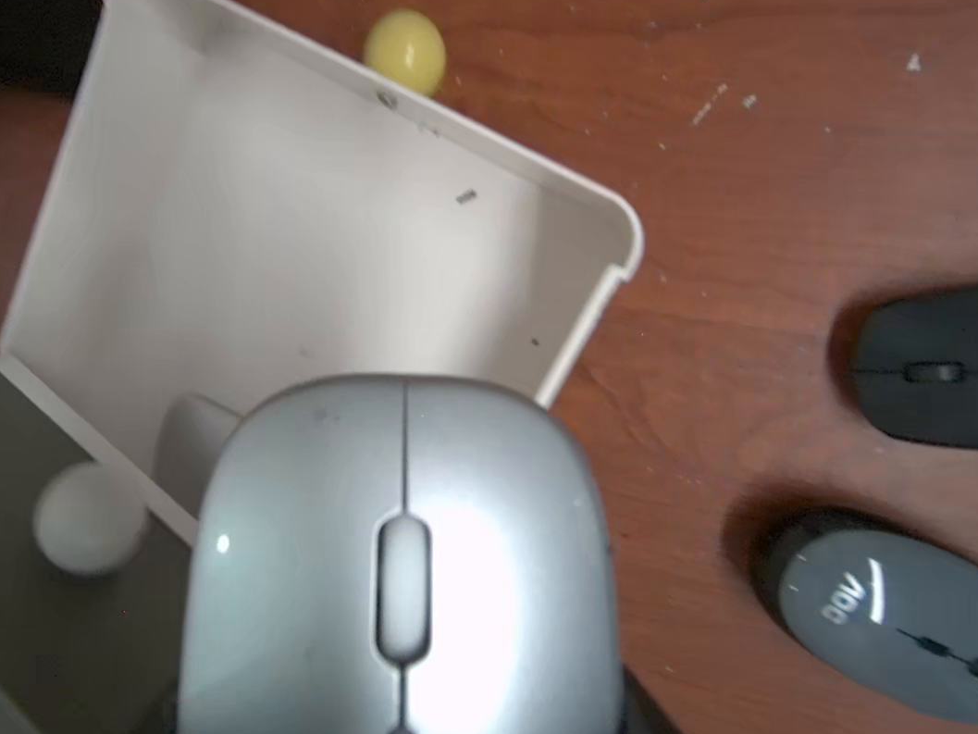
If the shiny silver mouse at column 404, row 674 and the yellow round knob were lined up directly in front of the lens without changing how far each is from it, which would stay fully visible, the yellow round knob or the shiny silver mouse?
the shiny silver mouse
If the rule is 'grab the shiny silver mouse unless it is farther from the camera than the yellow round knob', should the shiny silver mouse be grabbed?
yes
